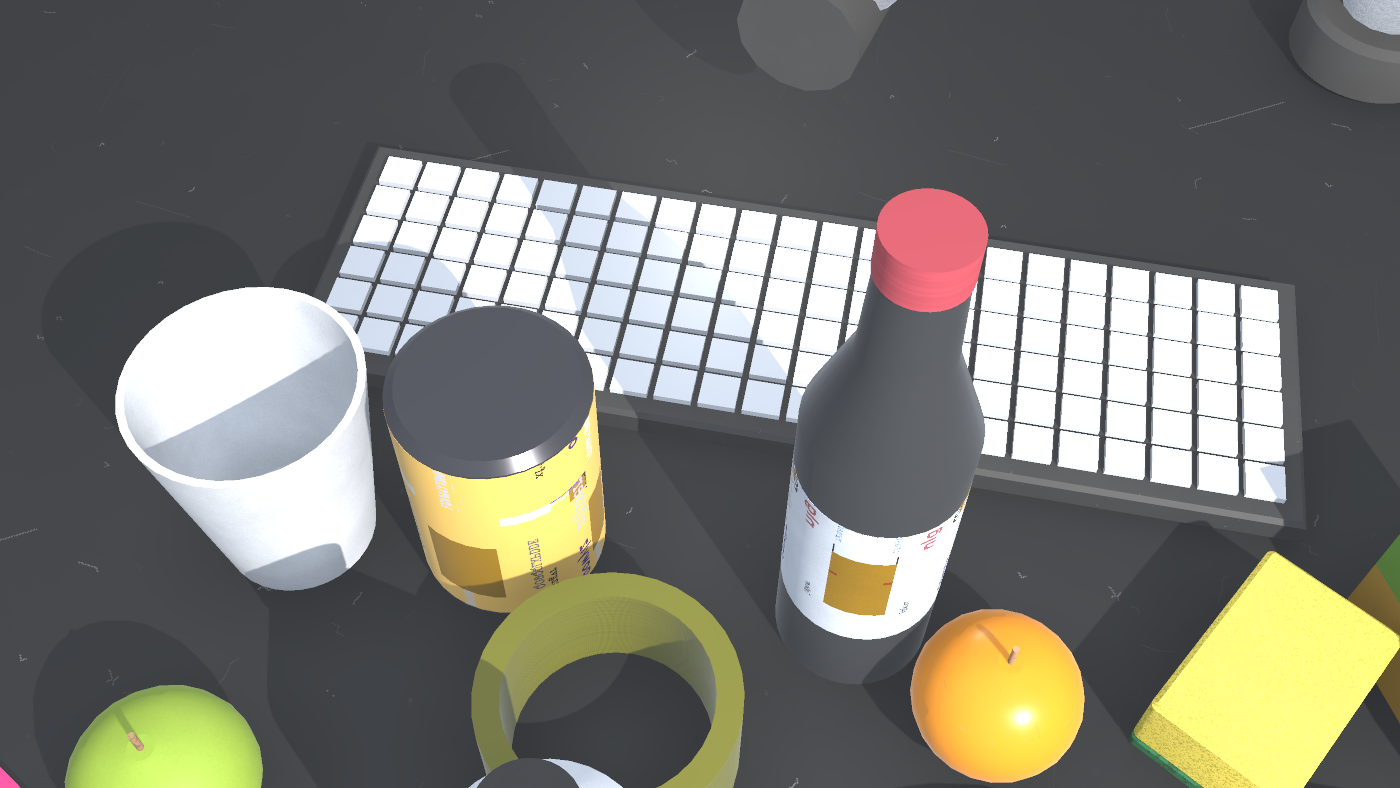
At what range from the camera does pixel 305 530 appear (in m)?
0.546

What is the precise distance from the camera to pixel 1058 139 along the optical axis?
2.426ft

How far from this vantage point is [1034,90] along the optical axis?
75.9 cm

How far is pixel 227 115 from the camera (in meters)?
0.742

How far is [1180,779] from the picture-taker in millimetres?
549

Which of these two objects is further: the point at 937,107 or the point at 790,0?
the point at 937,107

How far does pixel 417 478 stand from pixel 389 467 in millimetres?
114

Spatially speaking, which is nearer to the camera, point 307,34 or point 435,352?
point 435,352

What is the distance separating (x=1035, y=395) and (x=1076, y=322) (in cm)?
4.7

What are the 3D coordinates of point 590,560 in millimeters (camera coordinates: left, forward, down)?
(43, 585, 66)

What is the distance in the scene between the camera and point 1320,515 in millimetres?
617

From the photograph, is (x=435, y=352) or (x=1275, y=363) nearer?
(x=435, y=352)

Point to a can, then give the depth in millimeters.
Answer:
(498,452), 500 millimeters

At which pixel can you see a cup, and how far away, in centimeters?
(255, 418), 59.5 centimeters

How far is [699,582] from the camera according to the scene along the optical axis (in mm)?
595

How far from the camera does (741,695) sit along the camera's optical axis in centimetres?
51.7

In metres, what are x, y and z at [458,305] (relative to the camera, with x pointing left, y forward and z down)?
(0.107, 0.653, -0.039)

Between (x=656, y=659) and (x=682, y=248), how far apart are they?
19.7 cm

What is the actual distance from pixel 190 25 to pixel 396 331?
254 millimetres
